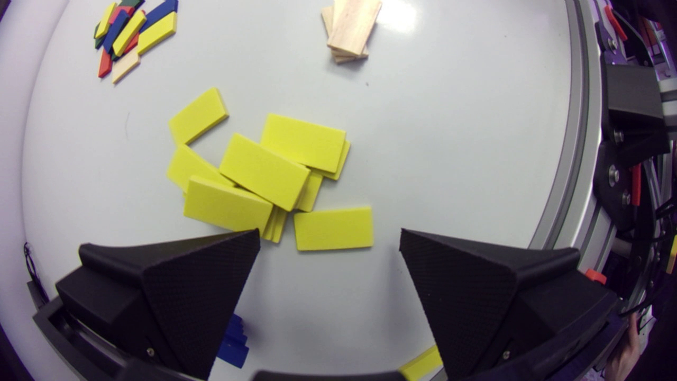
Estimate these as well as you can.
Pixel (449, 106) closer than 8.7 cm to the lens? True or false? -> False
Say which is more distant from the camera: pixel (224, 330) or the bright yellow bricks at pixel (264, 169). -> The bright yellow bricks at pixel (264, 169)
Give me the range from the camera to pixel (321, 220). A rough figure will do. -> Roughly 13 cm
